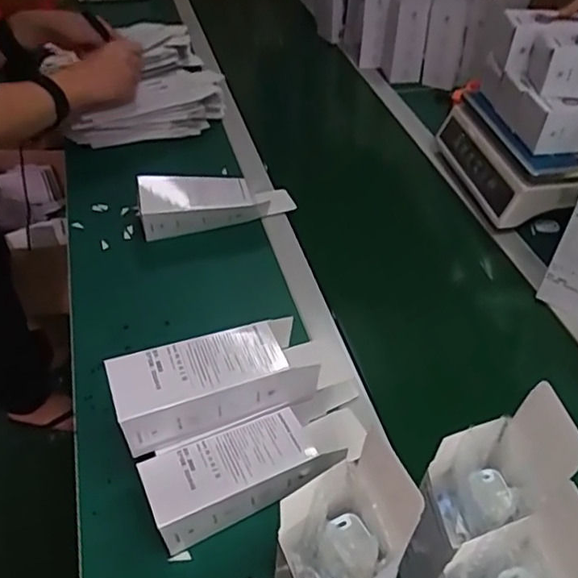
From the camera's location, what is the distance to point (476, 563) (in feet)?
1.311

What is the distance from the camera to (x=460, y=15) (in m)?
1.200

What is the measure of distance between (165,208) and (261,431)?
0.404 meters

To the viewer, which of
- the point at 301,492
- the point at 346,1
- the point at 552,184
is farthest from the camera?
the point at 346,1

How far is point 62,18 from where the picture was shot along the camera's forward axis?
1078 mm

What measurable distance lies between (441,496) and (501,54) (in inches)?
29.58

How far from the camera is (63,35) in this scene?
1111 millimetres

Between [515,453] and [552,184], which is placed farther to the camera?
[552,184]

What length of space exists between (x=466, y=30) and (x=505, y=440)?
3.338 ft

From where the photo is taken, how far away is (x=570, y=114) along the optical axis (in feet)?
2.796

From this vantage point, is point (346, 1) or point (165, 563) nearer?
point (165, 563)

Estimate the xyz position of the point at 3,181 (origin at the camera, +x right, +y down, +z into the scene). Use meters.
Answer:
(-0.861, -0.320, 1.865)

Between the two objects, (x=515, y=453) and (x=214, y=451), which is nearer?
(x=515, y=453)

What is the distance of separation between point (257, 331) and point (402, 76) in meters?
0.919

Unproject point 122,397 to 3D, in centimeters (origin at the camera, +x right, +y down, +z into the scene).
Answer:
(-15.0, 9.8, 53.4)

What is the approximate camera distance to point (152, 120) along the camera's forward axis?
1103mm

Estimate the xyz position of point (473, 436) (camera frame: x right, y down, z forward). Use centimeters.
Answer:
(14.4, 11.5, 44.6)

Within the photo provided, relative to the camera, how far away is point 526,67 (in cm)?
90.0

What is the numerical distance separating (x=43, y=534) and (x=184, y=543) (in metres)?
1.635

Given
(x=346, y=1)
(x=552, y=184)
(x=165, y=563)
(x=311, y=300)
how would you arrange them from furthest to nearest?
(x=346, y=1) > (x=311, y=300) > (x=552, y=184) > (x=165, y=563)

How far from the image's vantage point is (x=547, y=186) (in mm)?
870

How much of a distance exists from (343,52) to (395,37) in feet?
0.790

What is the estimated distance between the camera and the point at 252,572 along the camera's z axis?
0.549m
